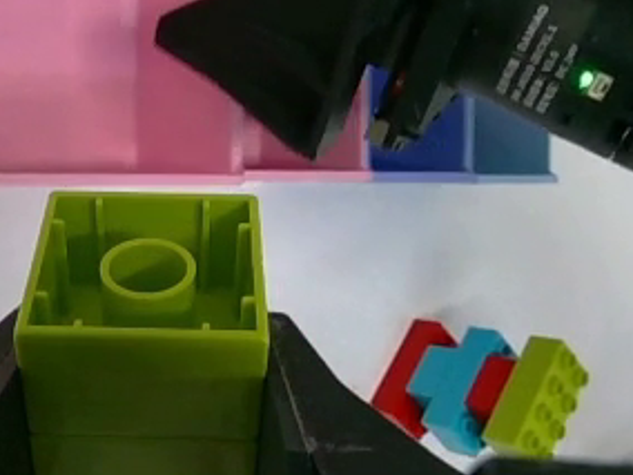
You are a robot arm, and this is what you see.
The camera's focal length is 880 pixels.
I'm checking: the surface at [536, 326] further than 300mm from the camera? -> yes
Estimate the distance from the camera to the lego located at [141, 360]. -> about 108mm
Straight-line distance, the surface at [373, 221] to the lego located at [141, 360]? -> about 405mm
